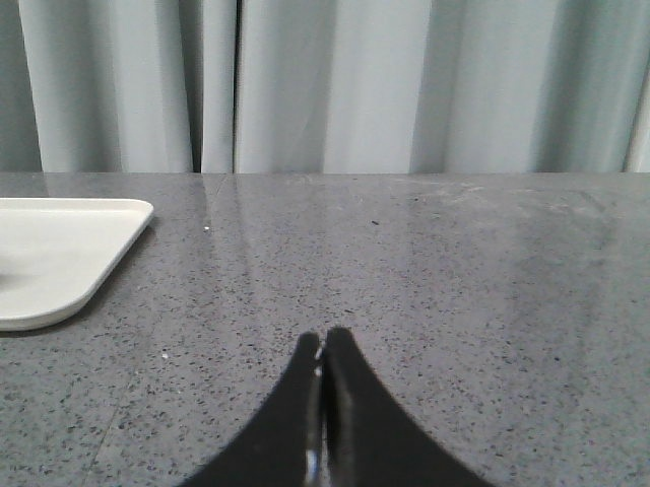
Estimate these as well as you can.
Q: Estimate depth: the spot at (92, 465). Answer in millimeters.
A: ~210 mm.
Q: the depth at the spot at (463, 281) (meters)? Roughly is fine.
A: ~0.38 m.
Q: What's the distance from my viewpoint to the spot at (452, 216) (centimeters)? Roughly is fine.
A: ~52 cm.
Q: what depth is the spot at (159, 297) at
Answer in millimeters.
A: ~343 mm.
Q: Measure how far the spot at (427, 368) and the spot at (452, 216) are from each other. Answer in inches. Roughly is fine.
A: ~11 in.
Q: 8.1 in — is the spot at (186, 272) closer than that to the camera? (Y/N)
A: N.
